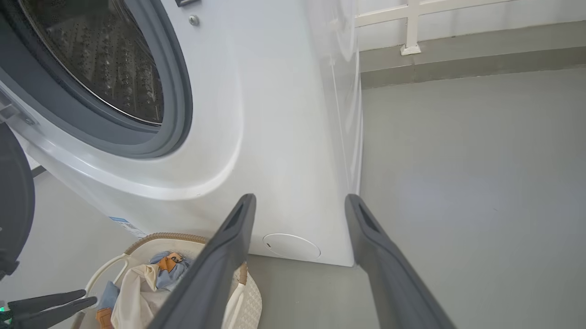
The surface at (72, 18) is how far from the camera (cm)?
39.9 centimetres.
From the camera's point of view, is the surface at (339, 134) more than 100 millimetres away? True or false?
True.
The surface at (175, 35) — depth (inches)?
7.7 inches.
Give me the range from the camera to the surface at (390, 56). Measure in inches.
34.1 inches.
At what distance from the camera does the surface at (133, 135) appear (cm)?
35.5 centimetres.
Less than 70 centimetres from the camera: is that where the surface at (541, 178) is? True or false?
True.
